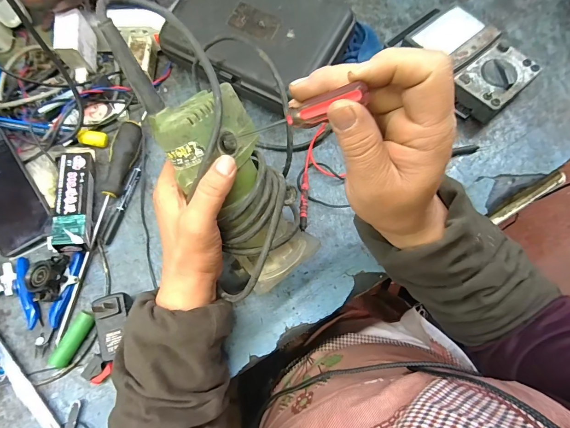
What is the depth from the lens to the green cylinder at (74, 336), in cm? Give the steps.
Edge pixels: (90, 312), (54, 368)
Real size parallel to the image plane ≈ 7.8 cm
Apparent size = √((90 - 54)² + (368 - 312)²) = 67 px
Focal length ≈ 320 px
Depth = focal length · real size / apparent size = 320 · 7.8 / 67 = 37.3 cm
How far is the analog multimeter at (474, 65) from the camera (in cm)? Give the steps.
Edge pixels: (430, 16), (511, 102)
Real size parallel to the image plane ≈ 17.2 cm
Apparent size = √((511 - 430)² + (102 - 16)²) = 118 px
Depth = focal length · real size / apparent size = 320 · 17.2 / 118 = 46.6 cm
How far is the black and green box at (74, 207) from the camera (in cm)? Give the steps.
Edge pixels: (76, 152), (69, 247)
Real size parallel to the image plane ≈ 12.3 cm
Apparent size = √((76 - 69)² + (247 - 152)²) = 95 px
Depth = focal length · real size / apparent size = 320 · 12.3 / 95 = 41.4 cm
